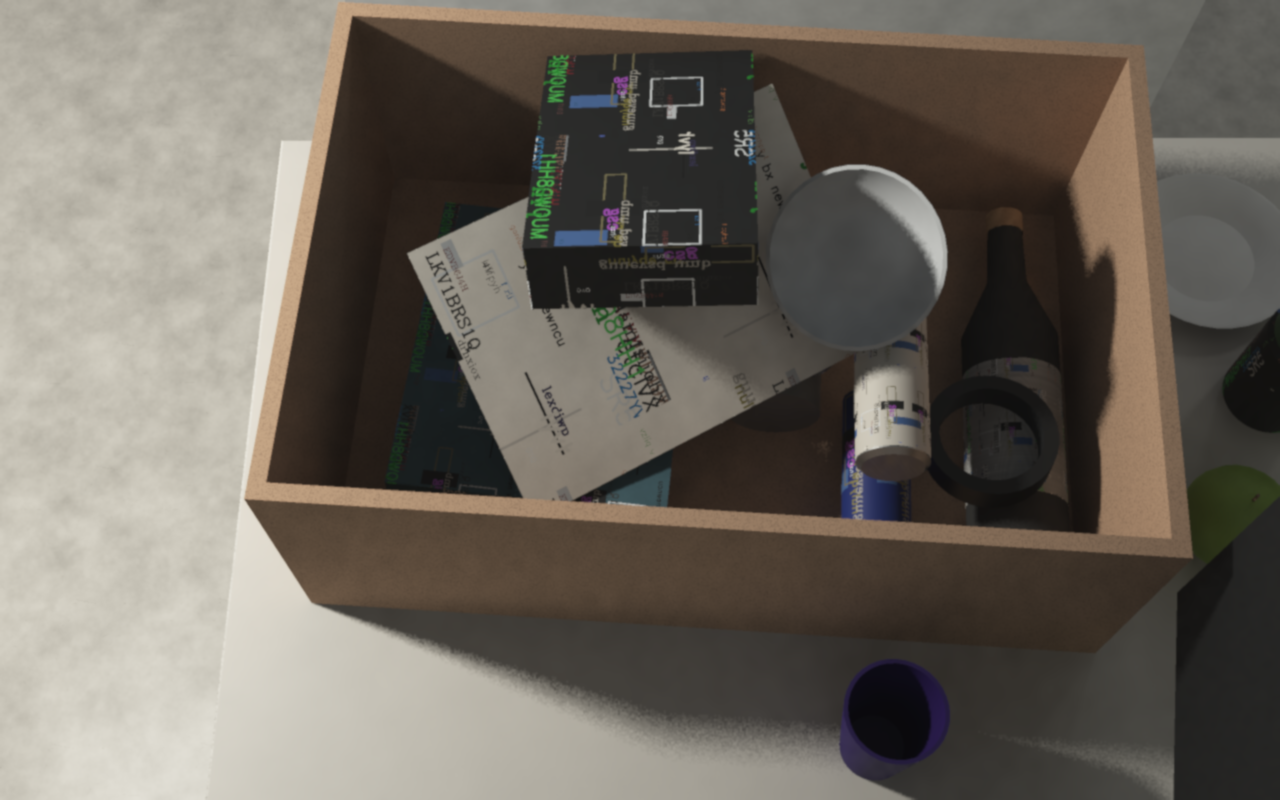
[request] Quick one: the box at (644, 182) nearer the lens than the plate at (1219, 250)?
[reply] yes
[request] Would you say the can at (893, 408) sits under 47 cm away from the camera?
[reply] no
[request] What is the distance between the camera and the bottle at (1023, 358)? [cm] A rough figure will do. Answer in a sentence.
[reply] Relative to the camera, the bottle at (1023, 358) sits at a depth of 116 cm.
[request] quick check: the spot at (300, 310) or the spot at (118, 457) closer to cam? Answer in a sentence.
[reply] Out of the spot at (300, 310) and the spot at (118, 457), closest to the camera is the spot at (300, 310).
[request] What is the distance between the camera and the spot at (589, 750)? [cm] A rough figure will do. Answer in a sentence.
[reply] The spot at (589, 750) appears at a camera distance of 111 cm.
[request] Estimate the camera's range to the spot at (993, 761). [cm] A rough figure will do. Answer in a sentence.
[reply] The spot at (993, 761) has a depth from the camera of 110 cm.
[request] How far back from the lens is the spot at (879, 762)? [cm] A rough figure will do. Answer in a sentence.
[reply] The spot at (879, 762) is at a depth of 100 cm.
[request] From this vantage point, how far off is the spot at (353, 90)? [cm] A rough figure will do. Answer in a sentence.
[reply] The camera sees the spot at (353, 90) at a depth of 114 cm.
